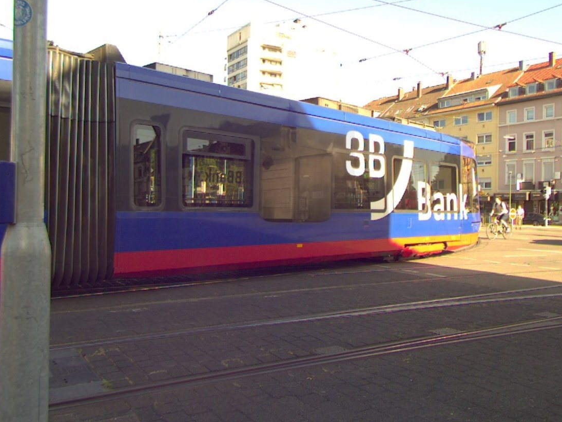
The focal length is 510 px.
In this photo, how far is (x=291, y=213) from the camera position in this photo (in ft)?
31.3

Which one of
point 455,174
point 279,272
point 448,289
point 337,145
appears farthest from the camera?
point 455,174

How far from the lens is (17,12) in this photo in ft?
4.97

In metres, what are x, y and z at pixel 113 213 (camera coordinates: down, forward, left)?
(0.03, 7.13, 2.43)

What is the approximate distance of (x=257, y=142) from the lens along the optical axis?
8889 millimetres

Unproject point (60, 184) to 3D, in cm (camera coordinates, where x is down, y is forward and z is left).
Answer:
(-33, 640, 288)

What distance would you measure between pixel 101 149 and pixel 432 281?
5.90m

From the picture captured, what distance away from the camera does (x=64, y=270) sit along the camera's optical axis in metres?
6.51

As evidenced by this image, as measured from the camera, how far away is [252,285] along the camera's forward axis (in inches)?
326

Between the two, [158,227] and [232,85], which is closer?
[158,227]

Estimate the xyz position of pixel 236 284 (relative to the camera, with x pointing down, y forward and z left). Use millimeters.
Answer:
(1149, 8221, 732)

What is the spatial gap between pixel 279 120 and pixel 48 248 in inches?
183

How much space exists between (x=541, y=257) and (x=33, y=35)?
47.0 ft

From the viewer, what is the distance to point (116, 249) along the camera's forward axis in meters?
7.06

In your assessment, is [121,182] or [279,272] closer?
[121,182]

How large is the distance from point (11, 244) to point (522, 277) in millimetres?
8742

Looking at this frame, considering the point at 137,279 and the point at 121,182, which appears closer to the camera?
the point at 121,182

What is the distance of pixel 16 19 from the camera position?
148cm

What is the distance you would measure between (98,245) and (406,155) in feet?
26.0

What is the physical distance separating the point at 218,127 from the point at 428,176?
6.89 meters

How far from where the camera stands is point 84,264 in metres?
6.83

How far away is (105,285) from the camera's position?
7.96 meters

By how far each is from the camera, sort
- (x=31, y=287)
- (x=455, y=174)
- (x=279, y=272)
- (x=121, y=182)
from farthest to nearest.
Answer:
(x=455, y=174)
(x=279, y=272)
(x=31, y=287)
(x=121, y=182)
